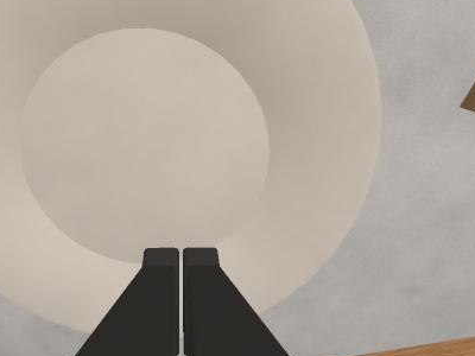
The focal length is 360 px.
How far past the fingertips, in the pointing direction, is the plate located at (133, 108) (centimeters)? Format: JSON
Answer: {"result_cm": 6.1}
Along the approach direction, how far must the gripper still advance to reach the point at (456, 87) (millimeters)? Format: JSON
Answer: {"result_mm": 67}
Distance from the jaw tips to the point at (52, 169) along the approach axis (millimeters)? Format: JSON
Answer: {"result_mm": 59}
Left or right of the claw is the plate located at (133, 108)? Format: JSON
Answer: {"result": "left"}
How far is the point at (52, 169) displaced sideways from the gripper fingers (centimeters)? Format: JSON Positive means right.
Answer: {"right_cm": -5.4}
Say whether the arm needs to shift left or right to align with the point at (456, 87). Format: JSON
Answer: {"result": "right"}
